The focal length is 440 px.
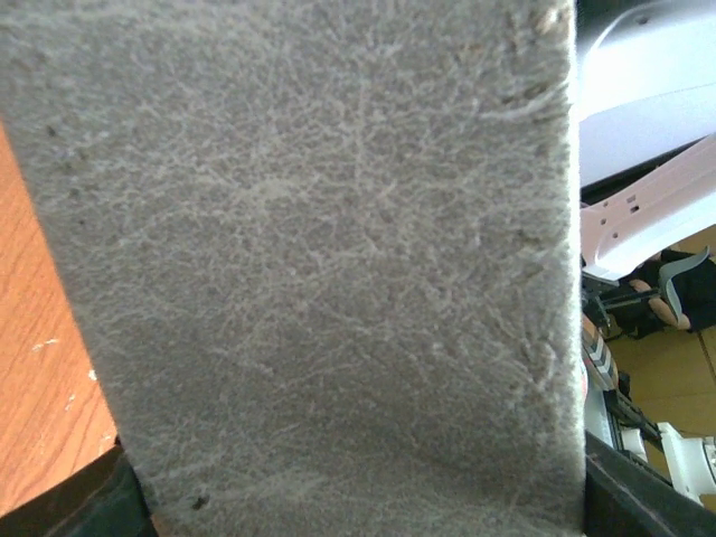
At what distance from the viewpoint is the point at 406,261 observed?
55 millimetres

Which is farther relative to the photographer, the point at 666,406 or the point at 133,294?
the point at 666,406

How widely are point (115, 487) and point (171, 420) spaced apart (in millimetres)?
12

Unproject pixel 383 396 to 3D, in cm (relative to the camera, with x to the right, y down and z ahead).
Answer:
(0.4, 1.7, 5.9)

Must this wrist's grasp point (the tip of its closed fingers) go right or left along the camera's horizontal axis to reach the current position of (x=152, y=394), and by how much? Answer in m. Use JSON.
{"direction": "left", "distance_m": 0.029}

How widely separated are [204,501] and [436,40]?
70mm

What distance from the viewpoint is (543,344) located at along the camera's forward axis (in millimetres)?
57

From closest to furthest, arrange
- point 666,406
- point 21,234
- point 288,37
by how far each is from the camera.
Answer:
1. point 288,37
2. point 21,234
3. point 666,406

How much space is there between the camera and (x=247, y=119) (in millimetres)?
51

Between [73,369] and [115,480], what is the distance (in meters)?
0.19

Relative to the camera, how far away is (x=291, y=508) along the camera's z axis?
0.06 meters

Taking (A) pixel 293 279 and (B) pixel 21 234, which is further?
(B) pixel 21 234

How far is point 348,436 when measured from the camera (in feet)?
0.20

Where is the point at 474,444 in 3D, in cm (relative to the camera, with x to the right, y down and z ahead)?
(1.7, 2.4, 6.1)

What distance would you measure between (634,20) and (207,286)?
0.856ft

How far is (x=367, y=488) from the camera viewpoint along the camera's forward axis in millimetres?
63

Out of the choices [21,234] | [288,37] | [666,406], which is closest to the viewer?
[288,37]

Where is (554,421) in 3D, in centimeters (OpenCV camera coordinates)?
(2.7, 2.1, 6.0)

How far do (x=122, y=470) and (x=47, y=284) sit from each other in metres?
0.20

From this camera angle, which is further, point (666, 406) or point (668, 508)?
point (666, 406)

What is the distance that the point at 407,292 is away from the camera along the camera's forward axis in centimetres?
5.6

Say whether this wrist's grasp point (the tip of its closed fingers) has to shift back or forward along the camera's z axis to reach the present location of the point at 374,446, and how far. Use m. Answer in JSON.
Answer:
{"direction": "back", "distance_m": 0.034}

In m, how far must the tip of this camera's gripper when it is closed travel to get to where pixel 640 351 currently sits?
2.92

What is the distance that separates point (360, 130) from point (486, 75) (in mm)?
15

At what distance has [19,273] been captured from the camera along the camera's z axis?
0.21 metres

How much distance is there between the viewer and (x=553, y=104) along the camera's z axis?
0.05 meters

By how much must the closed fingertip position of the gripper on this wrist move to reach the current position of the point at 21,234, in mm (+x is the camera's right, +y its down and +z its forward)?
(-170, -53, 125)
